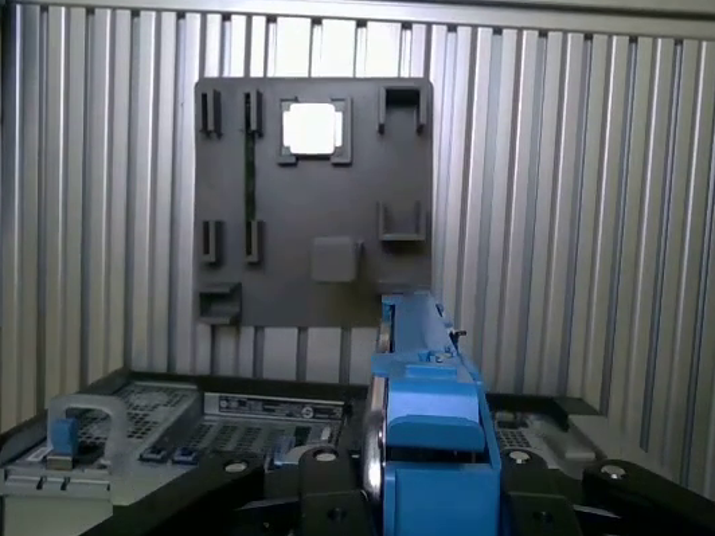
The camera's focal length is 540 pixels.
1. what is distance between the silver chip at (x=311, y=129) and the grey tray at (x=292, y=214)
Roughly 7.3 centimeters.
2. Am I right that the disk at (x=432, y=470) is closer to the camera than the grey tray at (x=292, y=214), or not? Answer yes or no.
Yes.
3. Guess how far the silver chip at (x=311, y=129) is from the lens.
Roughly 44.2 centimeters.
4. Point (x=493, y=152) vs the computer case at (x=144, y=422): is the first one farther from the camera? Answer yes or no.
Yes.
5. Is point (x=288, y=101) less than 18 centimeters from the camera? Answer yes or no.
No.
